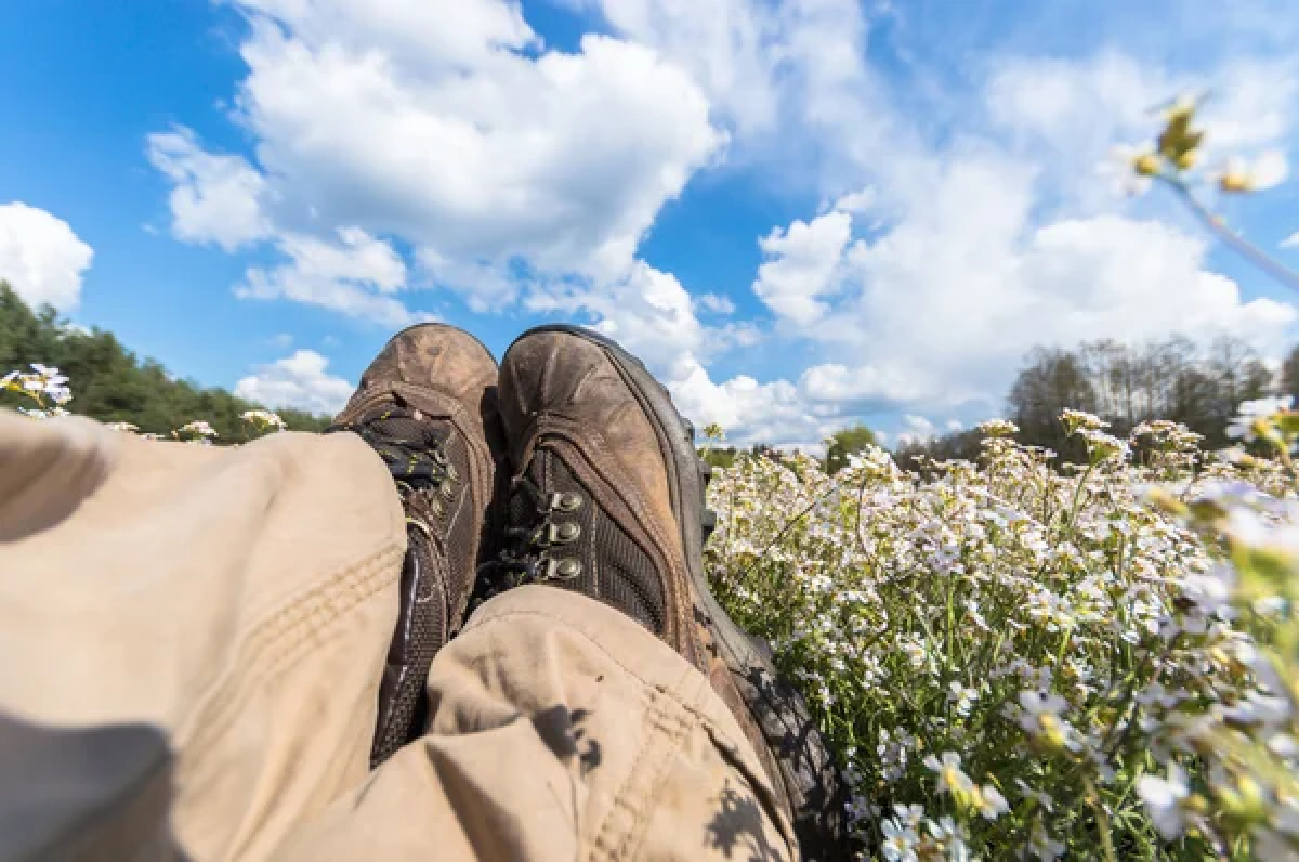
Prompt: Determine whether the hiking boot seen at [644, 542] is narrower than 2 inches.
Response: No.

Prompt: Quick question, how long is the hiking boot seen at [644, 542]? Round it. Spell it out.
Response: Twelve inches.

Prompt: Estimate how far from the lens the hiking boot seen at [644, 542] is. Round it. Spell it out.
Response: Fourteen inches.

